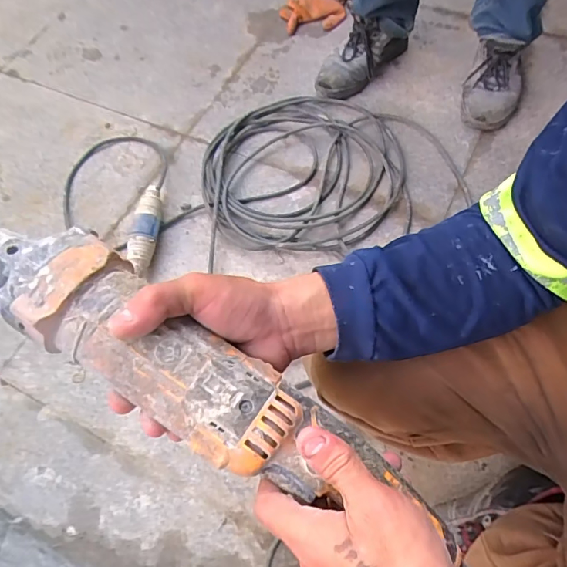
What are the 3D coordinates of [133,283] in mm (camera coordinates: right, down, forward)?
(-94, -1, 304)

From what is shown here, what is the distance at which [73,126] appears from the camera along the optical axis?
1.126 m

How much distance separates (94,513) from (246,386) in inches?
23.25

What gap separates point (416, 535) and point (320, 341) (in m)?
0.137

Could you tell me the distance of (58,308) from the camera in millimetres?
281

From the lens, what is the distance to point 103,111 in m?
1.129

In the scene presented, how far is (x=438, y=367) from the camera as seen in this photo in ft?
1.174

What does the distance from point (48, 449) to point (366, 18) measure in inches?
38.11

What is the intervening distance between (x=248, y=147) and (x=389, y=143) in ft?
0.990

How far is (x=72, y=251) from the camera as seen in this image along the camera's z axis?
0.293m

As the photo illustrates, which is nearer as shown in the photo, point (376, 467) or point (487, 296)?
point (376, 467)

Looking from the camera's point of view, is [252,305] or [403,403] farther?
[403,403]

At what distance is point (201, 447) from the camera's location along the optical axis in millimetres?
279

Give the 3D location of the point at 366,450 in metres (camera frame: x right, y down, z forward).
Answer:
(0.053, 0.106, 0.291)

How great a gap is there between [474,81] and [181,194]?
64.3 centimetres

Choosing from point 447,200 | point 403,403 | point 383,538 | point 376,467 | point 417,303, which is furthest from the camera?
point 447,200

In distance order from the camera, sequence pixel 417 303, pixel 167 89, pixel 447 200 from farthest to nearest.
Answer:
1. pixel 167 89
2. pixel 447 200
3. pixel 417 303

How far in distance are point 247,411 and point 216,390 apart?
0.071 ft

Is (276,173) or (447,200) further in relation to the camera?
(276,173)

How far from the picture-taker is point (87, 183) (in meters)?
1.021

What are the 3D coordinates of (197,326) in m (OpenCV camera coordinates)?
(-0.053, 0.027, 0.298)

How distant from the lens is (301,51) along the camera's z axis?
107.1 cm

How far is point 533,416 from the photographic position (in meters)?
0.373
